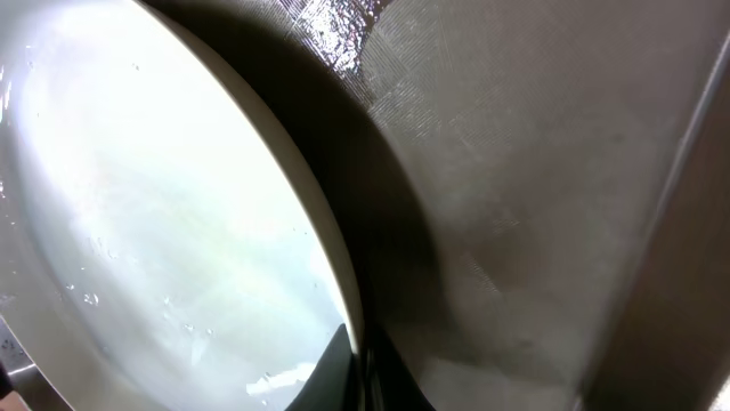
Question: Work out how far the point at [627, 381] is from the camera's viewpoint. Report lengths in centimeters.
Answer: About 7.6 cm.

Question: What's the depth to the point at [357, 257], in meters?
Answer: About 0.094 m.

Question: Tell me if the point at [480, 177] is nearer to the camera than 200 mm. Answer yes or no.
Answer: Yes.

